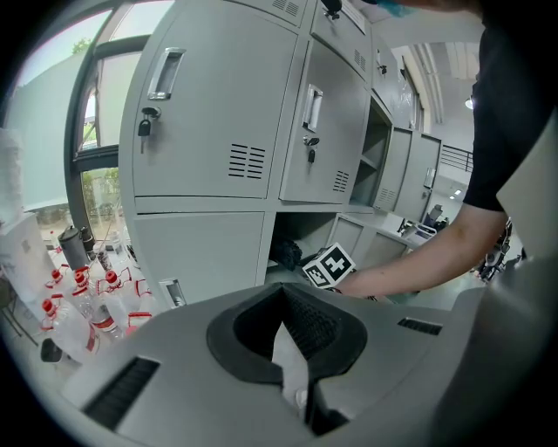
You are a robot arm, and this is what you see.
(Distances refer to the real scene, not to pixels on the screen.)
If I drew a straight line from the spot at pixel (187, 223) to the spot at pixel (357, 225), how long would it be? Tell me briefly. 47.7 centimetres
Judge whether the spot at pixel (357, 156) lies more than 30 centimetres away from the camera. Yes
How far away from the viewer does the spot at pixel (357, 225) sit? Tell me briefly. 40.7 centimetres from the camera.
please estimate depth for the spot at pixel (175, 170)
Answer in a sentence. That's 18.5 centimetres.
Please identify which of the spot at pixel (187, 223) and the spot at pixel (374, 176) is nearest the camera. Tell me briefly. The spot at pixel (187, 223), it seems.
Tell me the distance from the viewpoint to the spot at pixel (306, 101). Tell me briefly. 22.3 centimetres.
What's the z-distance of the spot at pixel (229, 160) from the camera? Tell me briefly. Somewhere near 22.3 centimetres.
